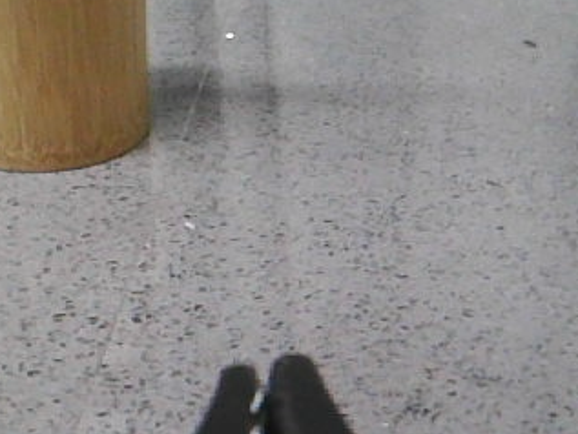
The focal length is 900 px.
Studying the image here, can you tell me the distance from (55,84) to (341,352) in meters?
0.143

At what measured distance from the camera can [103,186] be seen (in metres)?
0.322

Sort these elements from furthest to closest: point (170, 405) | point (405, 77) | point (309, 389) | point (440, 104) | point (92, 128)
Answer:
point (405, 77)
point (440, 104)
point (92, 128)
point (170, 405)
point (309, 389)

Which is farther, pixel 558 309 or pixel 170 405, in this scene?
pixel 558 309

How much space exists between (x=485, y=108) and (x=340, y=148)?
8.3 centimetres

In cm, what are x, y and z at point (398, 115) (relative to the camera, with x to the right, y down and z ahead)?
(4.8, -4.4, 39.4)

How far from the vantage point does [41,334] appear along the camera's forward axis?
0.248m

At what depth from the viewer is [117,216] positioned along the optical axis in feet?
1.001

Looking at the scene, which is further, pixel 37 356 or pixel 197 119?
pixel 197 119

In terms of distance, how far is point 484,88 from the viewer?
427 millimetres

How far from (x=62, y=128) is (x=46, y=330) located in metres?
0.098

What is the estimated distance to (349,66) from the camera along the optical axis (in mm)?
444

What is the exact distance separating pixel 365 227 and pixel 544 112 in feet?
0.457

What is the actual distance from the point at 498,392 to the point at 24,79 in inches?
7.41

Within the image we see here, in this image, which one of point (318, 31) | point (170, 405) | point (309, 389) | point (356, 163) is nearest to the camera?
point (309, 389)

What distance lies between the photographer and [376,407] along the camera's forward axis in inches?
9.01

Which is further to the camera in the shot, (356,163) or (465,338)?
(356,163)

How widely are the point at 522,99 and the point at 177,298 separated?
0.725 feet

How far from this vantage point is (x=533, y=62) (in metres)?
0.460

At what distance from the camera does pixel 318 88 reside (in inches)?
16.45

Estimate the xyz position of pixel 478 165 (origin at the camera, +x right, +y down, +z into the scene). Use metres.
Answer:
(0.074, -0.020, 0.353)

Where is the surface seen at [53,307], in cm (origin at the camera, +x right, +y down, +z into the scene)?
(-6.8, 2.6, 25.9)

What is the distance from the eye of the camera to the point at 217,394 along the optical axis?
0.103 m
